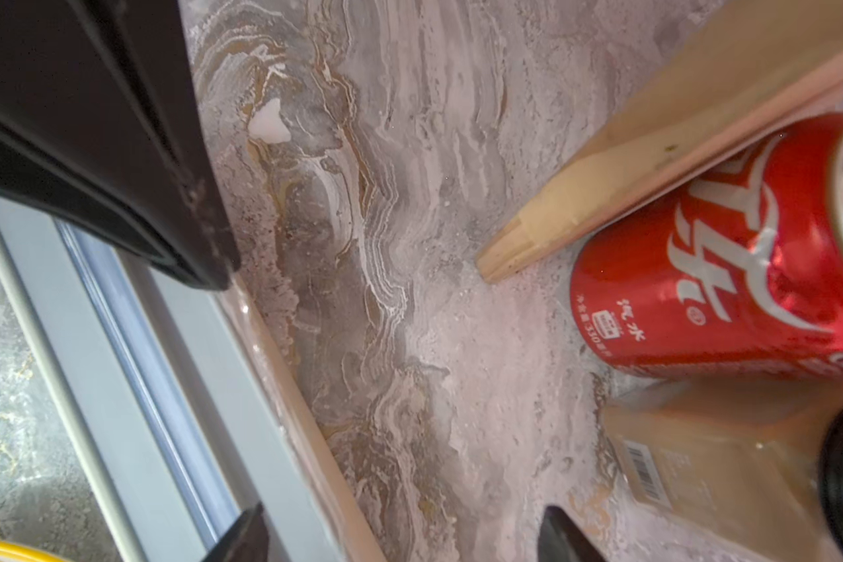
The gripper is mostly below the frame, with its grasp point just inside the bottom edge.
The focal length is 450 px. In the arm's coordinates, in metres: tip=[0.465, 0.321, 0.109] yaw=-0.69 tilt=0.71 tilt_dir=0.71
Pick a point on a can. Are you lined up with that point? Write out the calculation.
Can: at (839, 256)
Spot straight below the gripper: (367, 468)
Error right in the picture ≈ 0.090 m
Error up in the picture ≈ 0.055 m
Picture right, in the arm's axes = (cos(yaw), sin(yaw)) = (cos(-0.69), sin(-0.69)) = (0.771, -0.637)
Picture up, in the arm's axes = (-sin(yaw), cos(yaw)) = (0.637, 0.771)
Move = error right × picture right + error up × picture up = 0.090 × (0.771, -0.637) + 0.055 × (0.637, 0.771) = (0.104, -0.015) m
New position = tip + move = (0.465, 0.321) + (0.104, -0.015) = (0.569, 0.306) m
Length of the move = √(0.104² + (-0.015)²) = 0.105 m
Lined up (within 0.02 m)? 0.105 ≥ 0.02, so no
